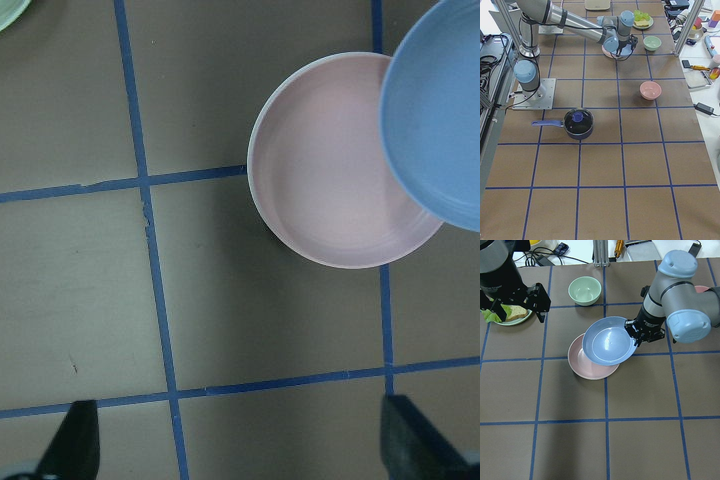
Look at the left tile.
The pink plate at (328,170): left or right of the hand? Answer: right
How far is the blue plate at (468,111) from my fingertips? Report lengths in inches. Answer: 15.1
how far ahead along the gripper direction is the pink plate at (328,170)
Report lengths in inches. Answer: 12.7
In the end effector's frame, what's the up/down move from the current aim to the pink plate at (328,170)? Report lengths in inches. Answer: 3.7 up
